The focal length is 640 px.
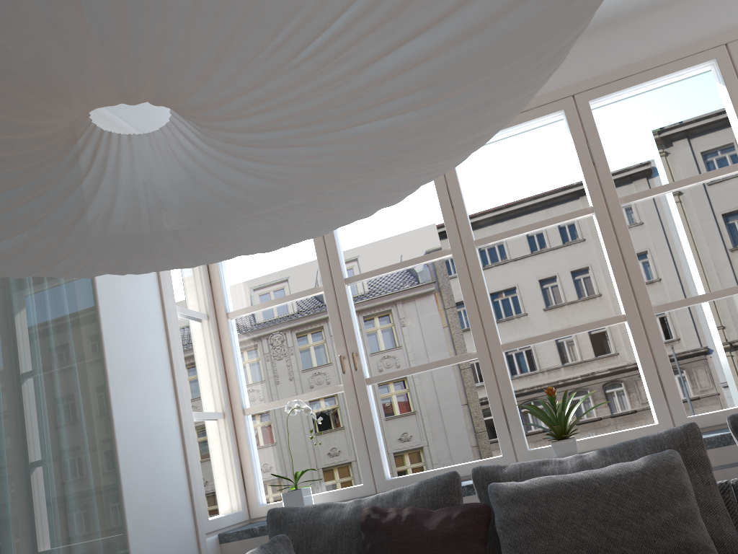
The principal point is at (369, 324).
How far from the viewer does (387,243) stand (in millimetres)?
61877

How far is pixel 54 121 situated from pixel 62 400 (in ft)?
5.58

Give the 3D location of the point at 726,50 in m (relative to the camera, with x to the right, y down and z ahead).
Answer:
(1.63, -1.25, 2.91)

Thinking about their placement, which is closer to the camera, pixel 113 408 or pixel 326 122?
pixel 326 122

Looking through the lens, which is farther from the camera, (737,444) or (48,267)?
(737,444)

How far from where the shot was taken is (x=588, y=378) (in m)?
54.6

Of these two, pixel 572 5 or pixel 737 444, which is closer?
pixel 572 5

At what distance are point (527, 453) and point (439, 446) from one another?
187ft

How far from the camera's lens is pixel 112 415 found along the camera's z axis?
2469 mm

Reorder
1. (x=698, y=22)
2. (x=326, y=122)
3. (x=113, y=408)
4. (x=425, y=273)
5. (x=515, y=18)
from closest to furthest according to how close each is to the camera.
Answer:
(x=515, y=18) → (x=326, y=122) → (x=113, y=408) → (x=698, y=22) → (x=425, y=273)

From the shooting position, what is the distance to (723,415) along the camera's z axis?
107 inches

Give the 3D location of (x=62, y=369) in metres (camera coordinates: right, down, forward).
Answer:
(-1.09, 0.16, 2.27)

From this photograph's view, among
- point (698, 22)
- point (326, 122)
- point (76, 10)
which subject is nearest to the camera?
point (76, 10)

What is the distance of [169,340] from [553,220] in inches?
74.5

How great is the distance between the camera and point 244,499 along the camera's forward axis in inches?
128

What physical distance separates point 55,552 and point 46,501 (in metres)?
0.16

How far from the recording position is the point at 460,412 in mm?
58419

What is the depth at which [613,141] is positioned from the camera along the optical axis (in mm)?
25290

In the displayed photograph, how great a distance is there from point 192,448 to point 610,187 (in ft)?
7.46

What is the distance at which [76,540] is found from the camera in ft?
6.99

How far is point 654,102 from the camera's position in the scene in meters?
24.2

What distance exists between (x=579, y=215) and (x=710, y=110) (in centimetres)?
2422

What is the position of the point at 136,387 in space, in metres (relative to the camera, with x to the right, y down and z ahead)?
(-0.97, 0.26, 2.66)
